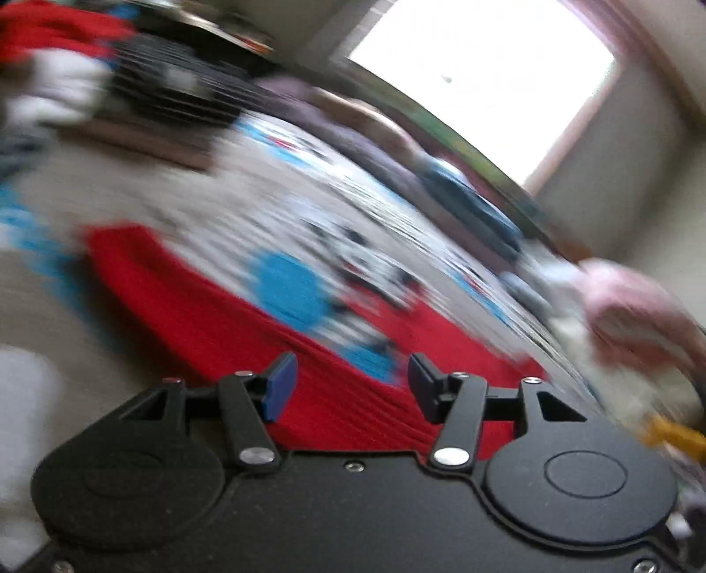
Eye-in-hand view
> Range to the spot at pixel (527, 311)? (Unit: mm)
1045
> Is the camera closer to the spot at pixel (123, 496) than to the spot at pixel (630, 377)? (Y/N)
Y.
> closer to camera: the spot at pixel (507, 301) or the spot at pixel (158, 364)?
spot at pixel (158, 364)
